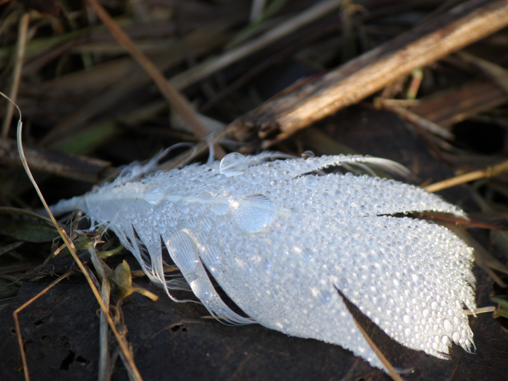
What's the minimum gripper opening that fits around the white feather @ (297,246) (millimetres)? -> 20 millimetres wide.
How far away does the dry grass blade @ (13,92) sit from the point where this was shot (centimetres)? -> Looks like 7.2 centimetres.
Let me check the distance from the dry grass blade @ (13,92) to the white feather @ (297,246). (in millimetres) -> Roughly 51 millimetres.
